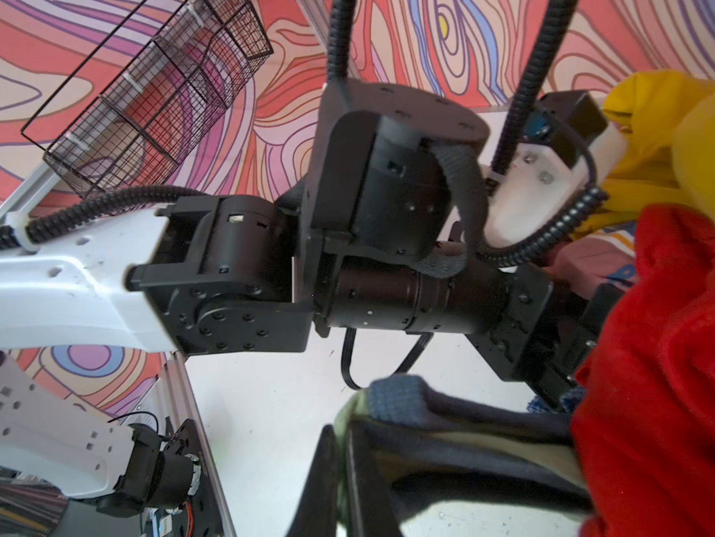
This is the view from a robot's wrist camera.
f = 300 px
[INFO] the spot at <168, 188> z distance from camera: 17.1 centimetres
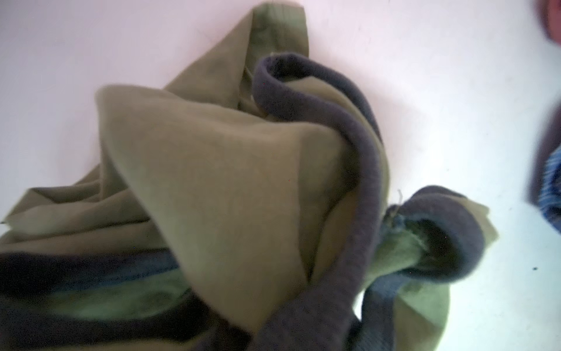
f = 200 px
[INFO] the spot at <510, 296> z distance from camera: 18.6 centimetres
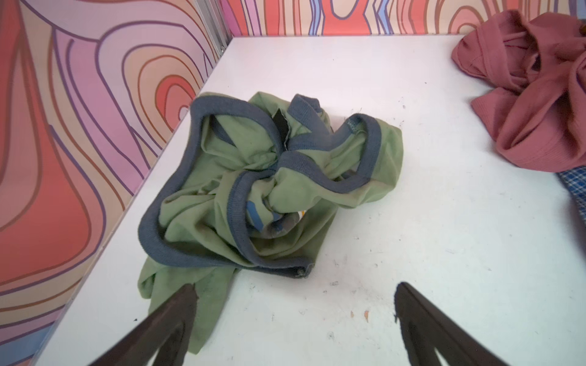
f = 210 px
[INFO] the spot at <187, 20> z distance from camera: 39.0 centimetres
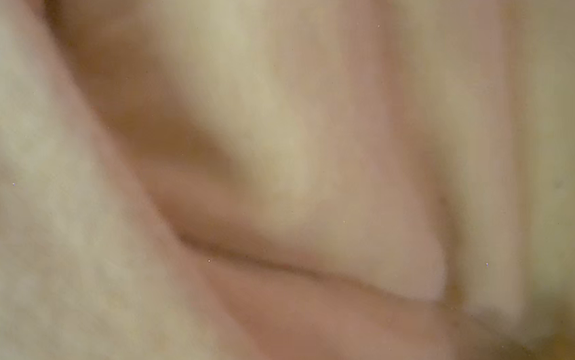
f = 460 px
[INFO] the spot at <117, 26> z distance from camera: 5.4 centimetres
